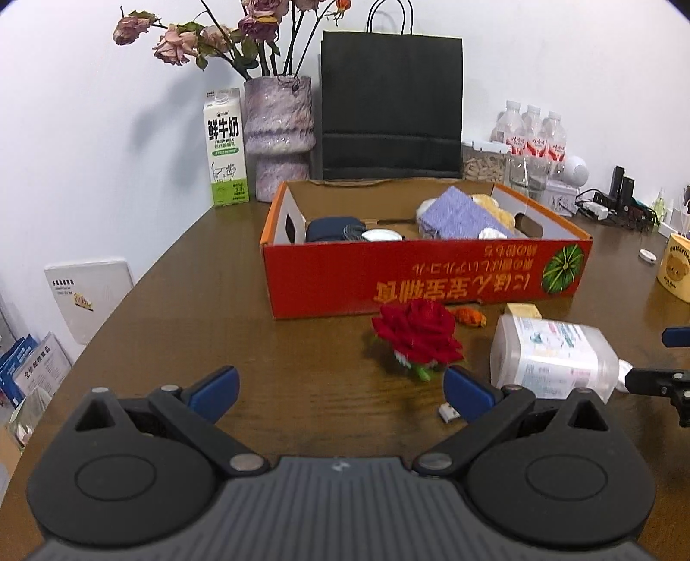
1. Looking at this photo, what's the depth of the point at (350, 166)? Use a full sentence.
From where the picture was taken, the point at (350, 166) is about 55.4 centimetres away.
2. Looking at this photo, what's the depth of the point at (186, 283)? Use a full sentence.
From where the picture was taken, the point at (186, 283) is about 33.5 centimetres away.
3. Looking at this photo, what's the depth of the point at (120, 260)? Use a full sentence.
From where the picture was taken, the point at (120, 260) is about 76.1 centimetres away.
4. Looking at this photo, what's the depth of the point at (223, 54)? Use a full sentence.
From where the picture was taken, the point at (223, 54) is about 41.3 centimetres away.
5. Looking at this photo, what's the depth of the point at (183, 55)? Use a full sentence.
From where the picture was taken, the point at (183, 55) is about 35.4 centimetres away.
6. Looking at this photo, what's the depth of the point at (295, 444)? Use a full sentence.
From where the picture was taken, the point at (295, 444) is about 17.3 centimetres away.
